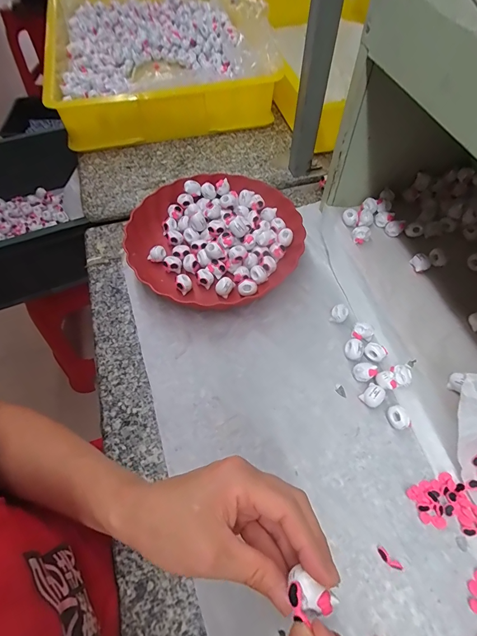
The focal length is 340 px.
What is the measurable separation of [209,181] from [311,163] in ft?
0.629

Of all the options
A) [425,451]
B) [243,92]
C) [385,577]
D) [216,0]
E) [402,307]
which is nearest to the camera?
[385,577]

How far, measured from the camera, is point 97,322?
1.493 ft

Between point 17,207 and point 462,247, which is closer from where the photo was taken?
point 462,247

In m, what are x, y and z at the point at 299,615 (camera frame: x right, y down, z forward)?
(0.033, 0.161, 0.185)

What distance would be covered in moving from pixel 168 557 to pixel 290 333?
293mm

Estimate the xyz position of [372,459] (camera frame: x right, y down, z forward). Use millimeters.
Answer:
(143, 152, 367)

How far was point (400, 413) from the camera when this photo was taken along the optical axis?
1.225 feet

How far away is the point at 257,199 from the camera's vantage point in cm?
52.6

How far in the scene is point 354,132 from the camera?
1.432 feet

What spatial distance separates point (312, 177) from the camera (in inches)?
24.20

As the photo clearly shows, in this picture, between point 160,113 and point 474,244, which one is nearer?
point 474,244

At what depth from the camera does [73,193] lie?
85.7 centimetres

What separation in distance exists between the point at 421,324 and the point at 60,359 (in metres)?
0.963

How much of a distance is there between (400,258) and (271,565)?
1.394 ft

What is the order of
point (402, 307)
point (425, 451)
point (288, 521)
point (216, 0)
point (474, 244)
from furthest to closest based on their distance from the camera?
point (216, 0), point (474, 244), point (402, 307), point (425, 451), point (288, 521)

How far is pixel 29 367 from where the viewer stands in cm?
133.5

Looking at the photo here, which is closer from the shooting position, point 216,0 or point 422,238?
point 422,238

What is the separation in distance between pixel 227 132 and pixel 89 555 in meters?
0.687

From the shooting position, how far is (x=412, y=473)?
14.10 inches

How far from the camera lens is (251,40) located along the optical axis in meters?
0.633

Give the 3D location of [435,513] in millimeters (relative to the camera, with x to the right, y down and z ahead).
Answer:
(193, 192, 336)

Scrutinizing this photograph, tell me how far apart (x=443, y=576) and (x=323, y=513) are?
11.3 cm
